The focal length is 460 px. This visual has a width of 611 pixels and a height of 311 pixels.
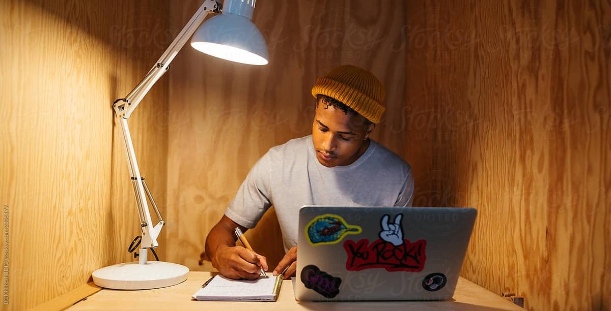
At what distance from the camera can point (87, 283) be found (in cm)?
132

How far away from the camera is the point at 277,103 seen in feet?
6.91

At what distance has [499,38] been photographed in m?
1.35

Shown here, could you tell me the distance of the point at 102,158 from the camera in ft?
4.69

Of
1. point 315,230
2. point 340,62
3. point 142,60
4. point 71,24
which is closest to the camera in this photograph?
point 315,230

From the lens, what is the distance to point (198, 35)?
1.25 metres

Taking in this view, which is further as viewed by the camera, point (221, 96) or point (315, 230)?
point (221, 96)

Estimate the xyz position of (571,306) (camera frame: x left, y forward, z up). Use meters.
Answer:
(-0.60, 1.04, -0.34)

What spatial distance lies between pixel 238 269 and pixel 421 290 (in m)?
0.51

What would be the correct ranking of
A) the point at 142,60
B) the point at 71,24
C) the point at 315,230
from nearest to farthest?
the point at 315,230 < the point at 71,24 < the point at 142,60

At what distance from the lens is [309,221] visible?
1.01 metres

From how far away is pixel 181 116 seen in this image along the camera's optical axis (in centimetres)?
207

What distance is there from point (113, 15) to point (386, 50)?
118 cm

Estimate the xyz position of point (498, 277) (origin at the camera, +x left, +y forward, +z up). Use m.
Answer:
(-0.56, 1.35, -0.36)

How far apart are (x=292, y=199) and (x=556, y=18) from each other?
106 centimetres

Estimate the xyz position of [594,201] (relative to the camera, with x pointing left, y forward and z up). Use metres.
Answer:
(-0.61, 0.98, -0.10)

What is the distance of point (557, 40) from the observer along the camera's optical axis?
3.59 feet

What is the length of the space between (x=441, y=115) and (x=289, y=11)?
0.84 metres

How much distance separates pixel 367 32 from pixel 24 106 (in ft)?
4.99

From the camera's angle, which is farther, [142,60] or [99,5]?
[142,60]

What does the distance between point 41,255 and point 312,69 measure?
4.50ft

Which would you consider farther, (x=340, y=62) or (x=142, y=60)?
(x=340, y=62)

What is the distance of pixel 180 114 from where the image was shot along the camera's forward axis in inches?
81.4
